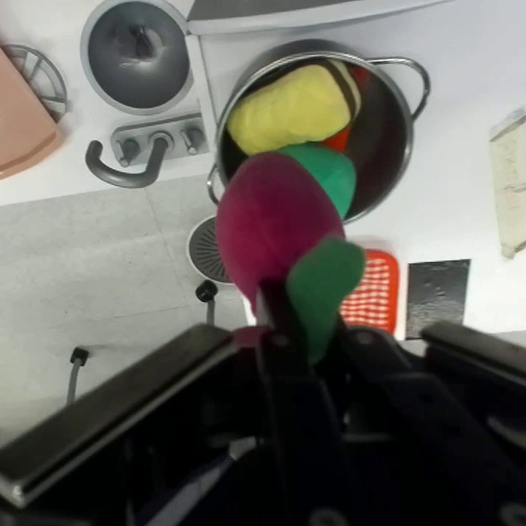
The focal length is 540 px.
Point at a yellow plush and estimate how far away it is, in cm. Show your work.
Pixel: (305, 107)
Edge pixels: (235, 141), (354, 82)
Span in the image = √((354 − 235)² + (141 − 82)²) = 133 px
True span ≈ 8.1 cm
Depth = focal length × true span / span in the image = 540 × 8.1 / 133 = 32.9 cm
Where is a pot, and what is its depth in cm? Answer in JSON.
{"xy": [379, 147], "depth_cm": 34.3}
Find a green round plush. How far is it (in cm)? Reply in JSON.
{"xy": [330, 166], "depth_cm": 33.0}
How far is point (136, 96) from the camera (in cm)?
77.2
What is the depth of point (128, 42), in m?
0.75
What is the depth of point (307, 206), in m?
0.17
